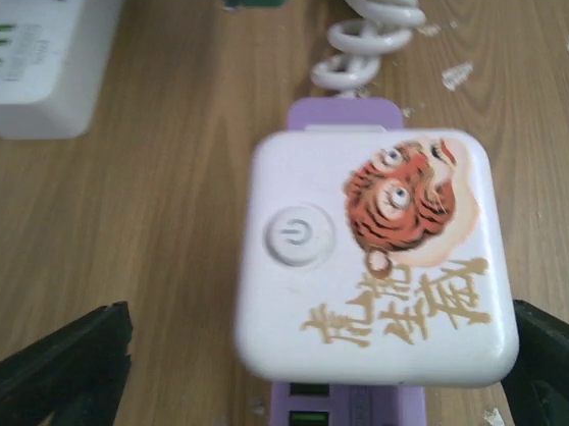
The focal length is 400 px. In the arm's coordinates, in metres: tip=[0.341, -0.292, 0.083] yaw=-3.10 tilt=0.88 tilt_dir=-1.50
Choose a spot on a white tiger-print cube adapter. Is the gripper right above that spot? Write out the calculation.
White tiger-print cube adapter: pixel (378, 253)
Spot straight below the gripper: (312, 329)
Gap right in the picture ≈ 0.015 m
Gap up in the picture ≈ 0.012 m
Picture right, in the arm's axes = (cos(yaw), sin(yaw)) = (cos(-3.10), sin(-3.10)) = (-0.999, -0.042)
Picture up, in the arm's axes = (-sin(yaw), cos(yaw)) = (0.042, -0.999)
Move = gap right × picture right + gap up × picture up = 0.015 × (-0.999, -0.042) + 0.012 × (0.042, -0.999) = (-0.014, -0.013) m
Goal = tip + move = (0.341, -0.292) + (-0.014, -0.013) = (0.327, -0.305) m
Distance to move = √((-0.014)² + (-0.013)²) = 0.019 m
Lined up (within 0.02 m)? 0.019 < 0.02, so yes
